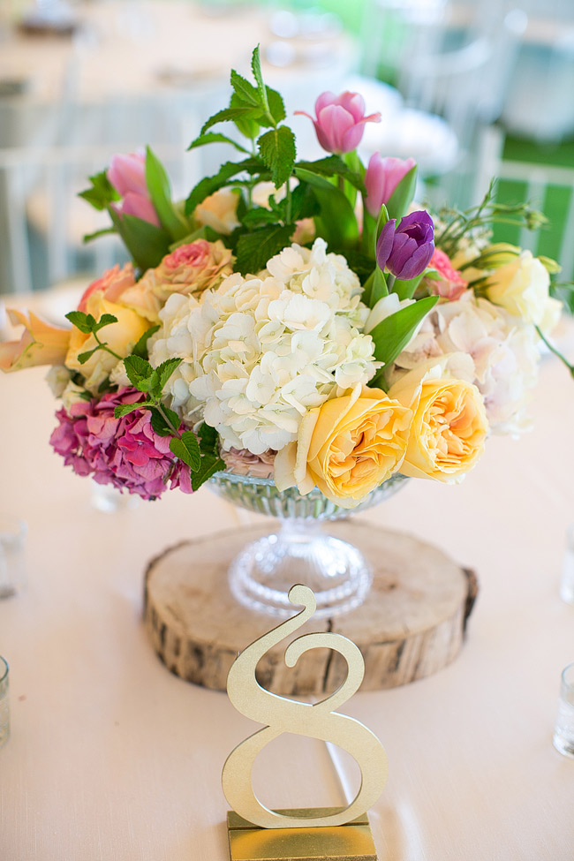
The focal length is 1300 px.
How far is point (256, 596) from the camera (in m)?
1.205
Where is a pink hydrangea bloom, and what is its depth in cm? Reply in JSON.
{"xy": [118, 446], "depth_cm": 100.7}
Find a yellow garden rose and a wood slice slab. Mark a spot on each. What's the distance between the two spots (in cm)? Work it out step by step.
Yellow garden rose: at (345, 446), depth ≈ 96.4 cm
Wood slice slab: at (378, 626), depth ≈ 116.6 cm
Gap across the image ≈ 16.9 cm
Depth gap = 116.6 - 96.4 = 20.2 cm
Distance = √(gap across the image² + depth gap²) = √(16.9² + 20.2²) = 26.3 cm
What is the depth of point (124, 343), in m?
1.050
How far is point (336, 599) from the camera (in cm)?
120.1
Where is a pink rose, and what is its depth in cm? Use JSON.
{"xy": [180, 275], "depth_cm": 105.5}
